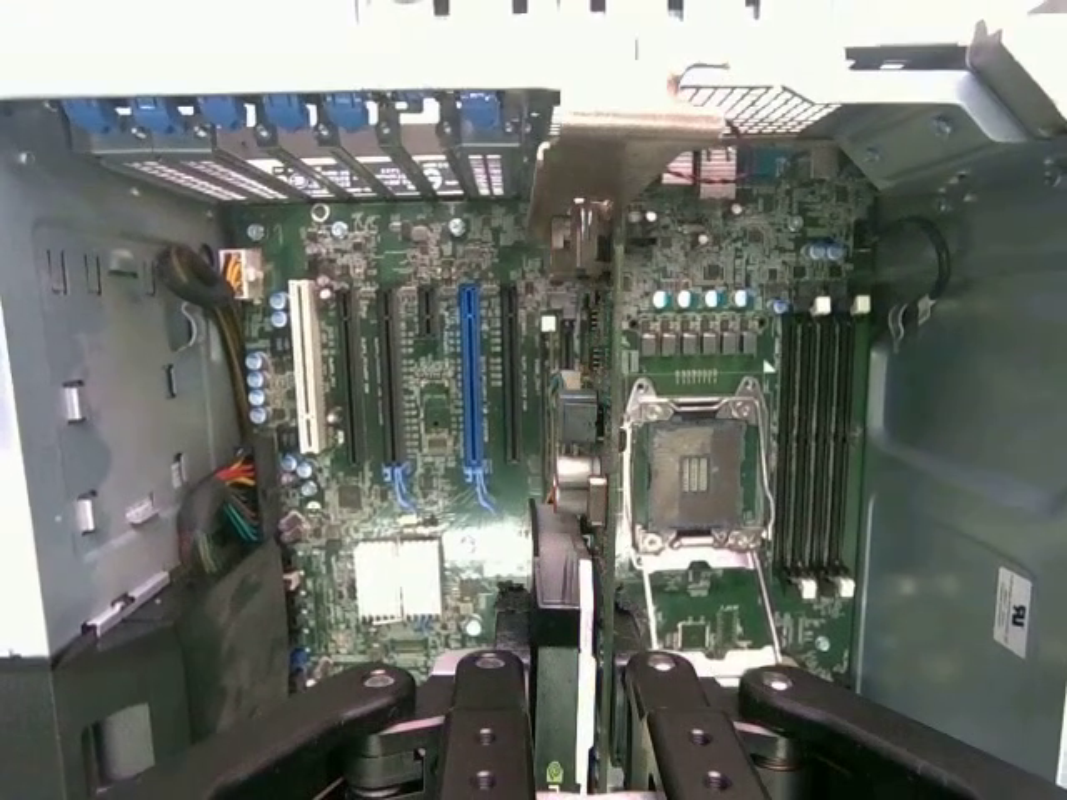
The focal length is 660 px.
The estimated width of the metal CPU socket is 49 millimeters.
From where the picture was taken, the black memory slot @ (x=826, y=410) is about 342 millimeters away.
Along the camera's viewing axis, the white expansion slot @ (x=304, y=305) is 317 millimeters out.
